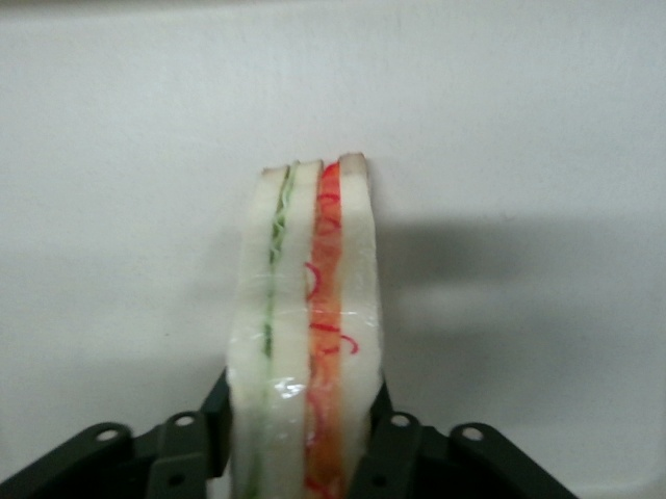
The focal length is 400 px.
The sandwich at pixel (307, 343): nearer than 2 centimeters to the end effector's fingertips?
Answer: no
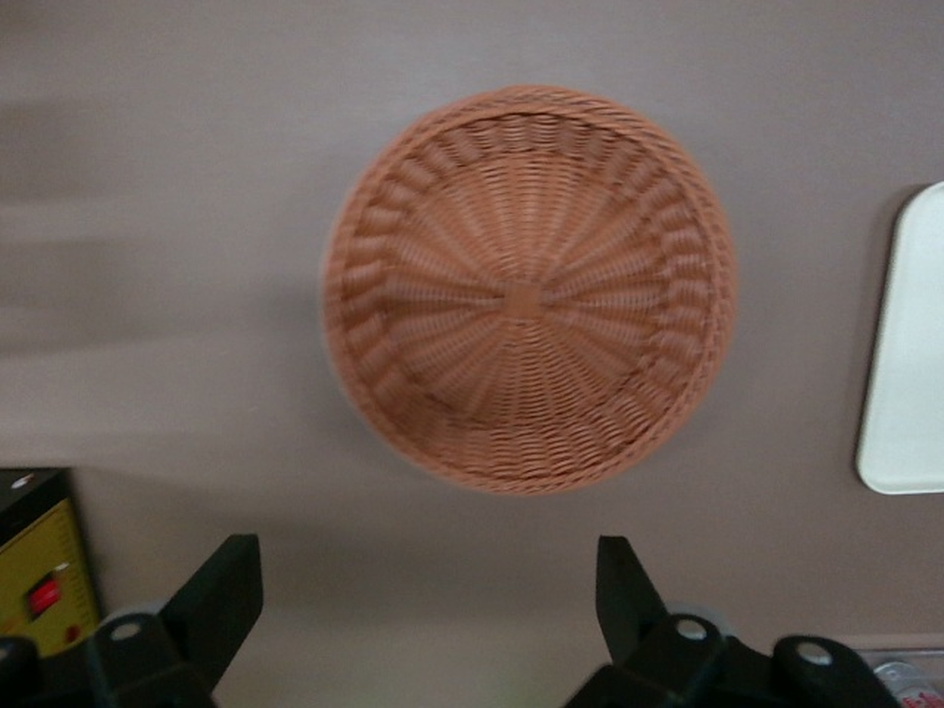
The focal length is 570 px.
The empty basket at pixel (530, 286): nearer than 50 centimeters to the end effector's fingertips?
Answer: yes
